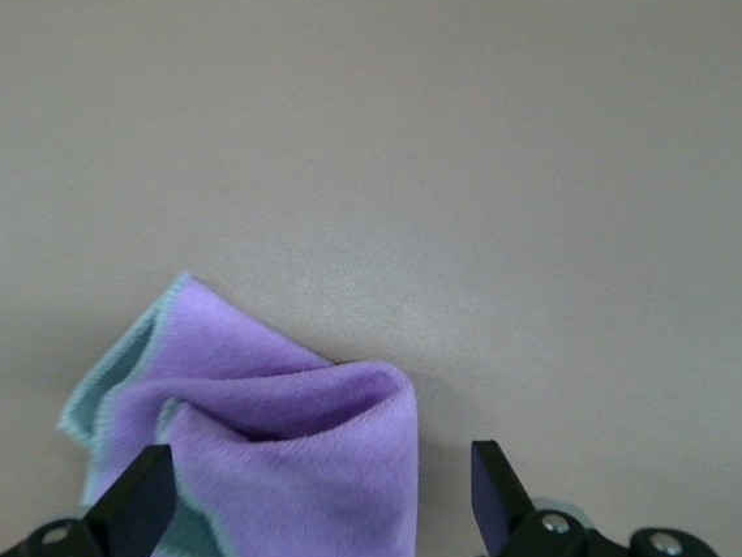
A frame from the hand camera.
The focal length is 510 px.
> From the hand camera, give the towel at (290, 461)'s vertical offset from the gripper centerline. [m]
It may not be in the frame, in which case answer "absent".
I'd say 0.022 m down.
